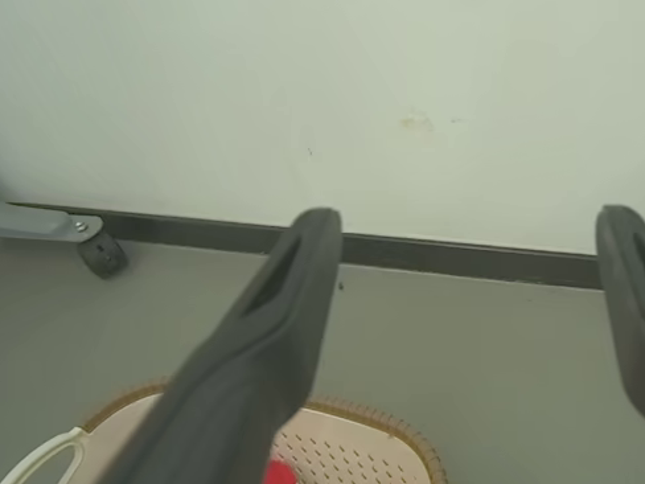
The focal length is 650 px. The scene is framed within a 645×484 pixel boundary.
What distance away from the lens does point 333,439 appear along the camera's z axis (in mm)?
491

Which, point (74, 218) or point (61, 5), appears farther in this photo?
point (74, 218)

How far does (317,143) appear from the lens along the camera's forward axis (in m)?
0.68

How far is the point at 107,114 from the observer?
0.79 meters

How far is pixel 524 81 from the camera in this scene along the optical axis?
1.726 ft

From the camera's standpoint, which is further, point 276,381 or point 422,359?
point 422,359

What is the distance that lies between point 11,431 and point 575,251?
614mm

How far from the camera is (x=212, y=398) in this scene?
0.08 meters

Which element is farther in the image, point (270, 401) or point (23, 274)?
point (23, 274)

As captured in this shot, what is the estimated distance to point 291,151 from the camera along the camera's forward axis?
0.70 metres

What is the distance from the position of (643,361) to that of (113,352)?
2.558 feet

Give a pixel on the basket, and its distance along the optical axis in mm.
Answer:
(368,462), 482 mm

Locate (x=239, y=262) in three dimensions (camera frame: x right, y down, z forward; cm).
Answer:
(-9.5, 2.4, 84.7)

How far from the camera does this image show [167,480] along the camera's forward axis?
0.246 ft

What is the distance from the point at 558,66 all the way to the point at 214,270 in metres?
0.51

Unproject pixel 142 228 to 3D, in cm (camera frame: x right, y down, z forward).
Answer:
(-22.1, -2.0, 91.1)

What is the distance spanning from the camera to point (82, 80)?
2.510ft

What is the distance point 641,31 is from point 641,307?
0.45m
